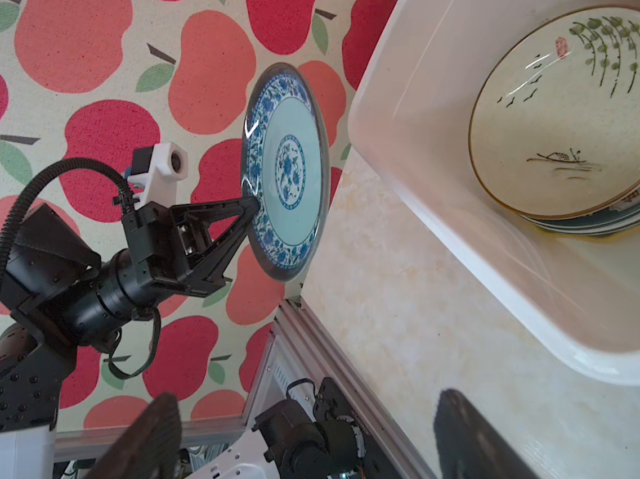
Along the approach vector, what's the offset from the TCP to the cream plate seen at (x=580, y=118) (inches)?
10.7 in
How far is the blue flowered plate seen at (x=283, y=153) from the end of the gripper fingers (inches)?
8.9 in
Which direction and how far sideways to align the fingertips with the cream plate seen at (x=580, y=118) (inches)?
right: 10.0 in
